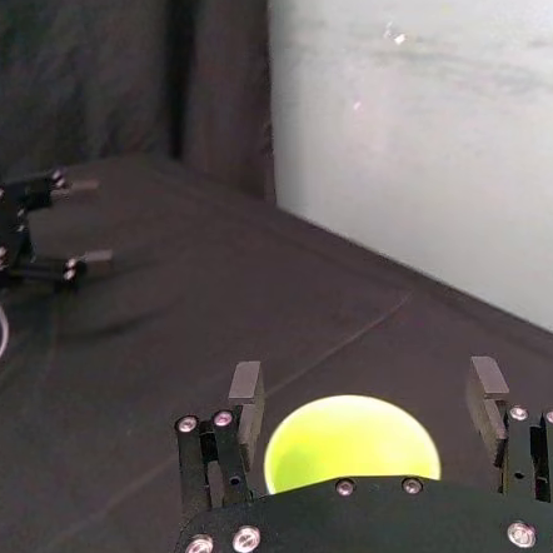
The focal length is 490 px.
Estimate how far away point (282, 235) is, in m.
0.565
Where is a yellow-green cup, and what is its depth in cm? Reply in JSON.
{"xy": [352, 446], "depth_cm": 21.4}
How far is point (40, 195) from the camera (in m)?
0.367
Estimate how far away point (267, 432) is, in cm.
32.3
